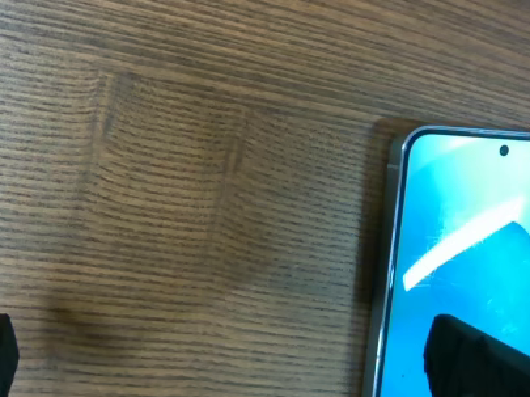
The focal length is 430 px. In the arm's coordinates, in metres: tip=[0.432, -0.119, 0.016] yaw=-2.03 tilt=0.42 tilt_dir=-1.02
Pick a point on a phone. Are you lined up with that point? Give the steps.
Phone: at (488, 186)
Spot straight below the gripper: (200, 295)
Offset right in the picture ~ 0.090 m
Offset up in the picture ~ 0.031 m
Picture right, in the arm's axes = (cos(yaw), sin(yaw)) = (cos(-2.03), sin(-2.03)) = (-0.443, -0.896)
Picture up, in the arm's axes = (-sin(yaw), cos(yaw)) = (0.896, -0.443)
Move = offset right * picture right + offset up * picture up = 0.090 * (-0.443, -0.896) + 0.031 * (0.896, -0.443) = (-0.012, -0.094) m
Goal = tip + move = (0.432, -0.119) + (-0.012, -0.094) = (0.420, -0.213) m
Distance to move = sqrt((-0.012)**2 + (-0.094)**2) = 0.095 m
Lined up (within 0.02 m)? 0.095 >= 0.02, so no
